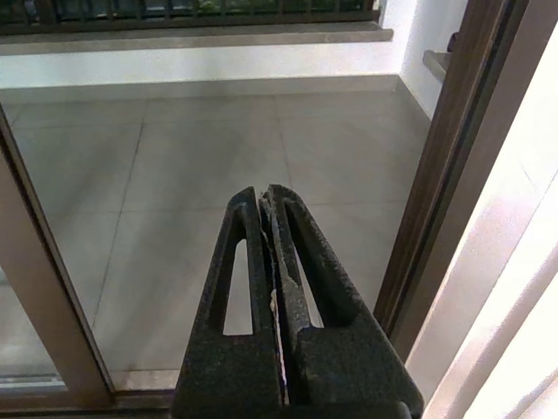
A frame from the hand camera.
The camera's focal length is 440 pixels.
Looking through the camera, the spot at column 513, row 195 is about 21.7in away.
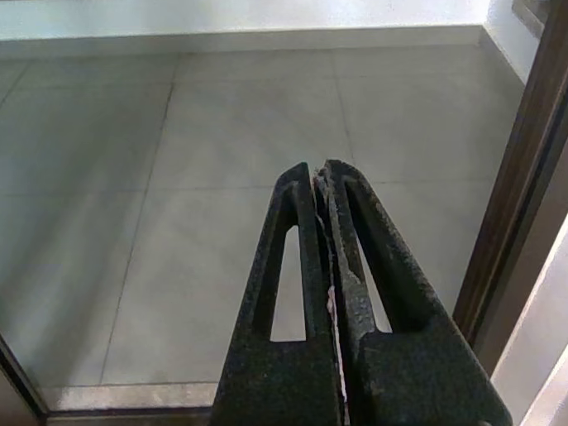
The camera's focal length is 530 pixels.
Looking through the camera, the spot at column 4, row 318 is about 44.4in away.
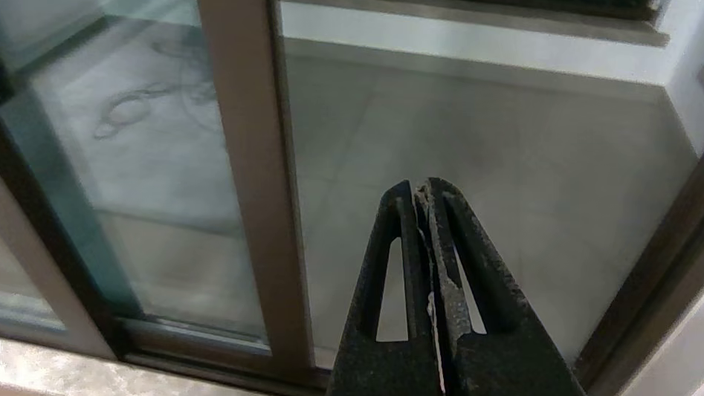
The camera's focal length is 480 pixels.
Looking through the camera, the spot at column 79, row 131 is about 28.6in away.
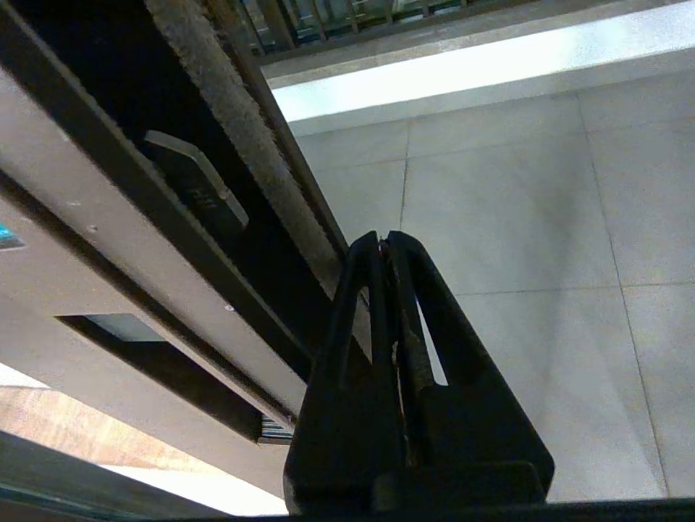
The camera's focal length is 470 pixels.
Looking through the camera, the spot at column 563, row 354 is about 40.8in away.
